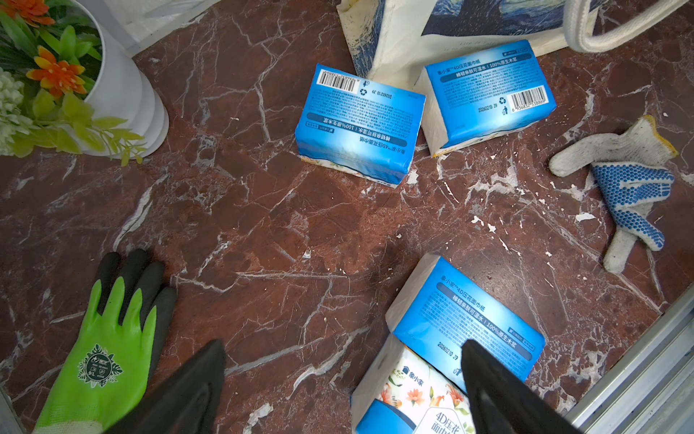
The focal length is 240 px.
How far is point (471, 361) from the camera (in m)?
0.087
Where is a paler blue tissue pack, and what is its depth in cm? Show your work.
Pixel: (358, 128)
Edges: (303, 110), (415, 143)
Span in the image = sqrt((415 - 303)**2 + (143 - 110)**2) = 117 px
True span ~ 12.7 cm
Distance = focal length * true span / span in the image = 240 * 12.7 / 117 = 26.1 cm
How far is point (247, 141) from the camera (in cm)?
33.3
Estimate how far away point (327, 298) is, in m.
0.311
